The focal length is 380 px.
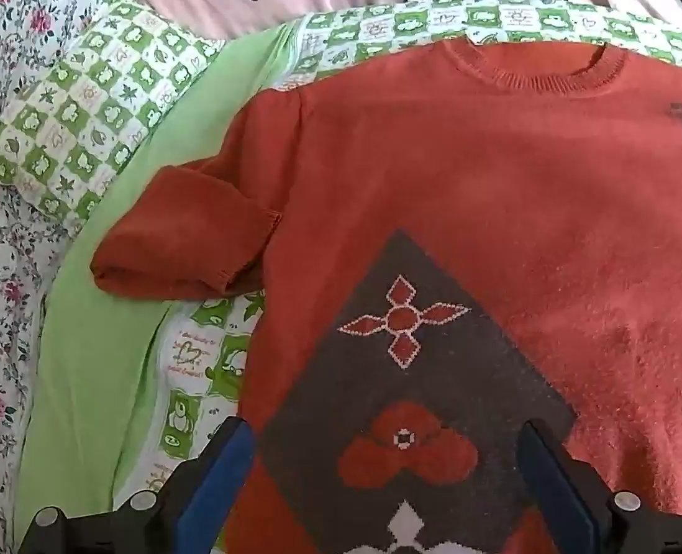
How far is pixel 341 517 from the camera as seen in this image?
164 mm

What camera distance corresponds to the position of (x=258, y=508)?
0.586 feet

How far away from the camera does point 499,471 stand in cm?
15.3

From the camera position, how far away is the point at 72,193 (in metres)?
0.407

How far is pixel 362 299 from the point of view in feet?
0.756

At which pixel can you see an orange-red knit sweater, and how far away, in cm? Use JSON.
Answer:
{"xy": [517, 199], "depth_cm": 23.0}

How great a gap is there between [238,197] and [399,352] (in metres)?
0.177

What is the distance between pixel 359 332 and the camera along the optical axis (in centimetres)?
22.0

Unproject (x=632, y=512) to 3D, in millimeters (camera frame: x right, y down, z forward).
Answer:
(60, 48, 51)

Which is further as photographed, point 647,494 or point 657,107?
point 657,107

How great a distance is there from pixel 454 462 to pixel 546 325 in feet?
0.293

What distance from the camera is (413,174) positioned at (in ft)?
0.867

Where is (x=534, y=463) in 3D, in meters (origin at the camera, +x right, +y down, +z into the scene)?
(0.052, 0.050, 0.085)

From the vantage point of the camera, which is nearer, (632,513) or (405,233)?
(632,513)

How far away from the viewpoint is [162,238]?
29.2 centimetres

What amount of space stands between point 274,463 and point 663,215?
29.8 centimetres

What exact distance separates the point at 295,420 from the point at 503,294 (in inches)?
5.42

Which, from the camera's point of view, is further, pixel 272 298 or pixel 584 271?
pixel 272 298

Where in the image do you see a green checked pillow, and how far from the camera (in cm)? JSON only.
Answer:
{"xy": [87, 106], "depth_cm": 39.8}
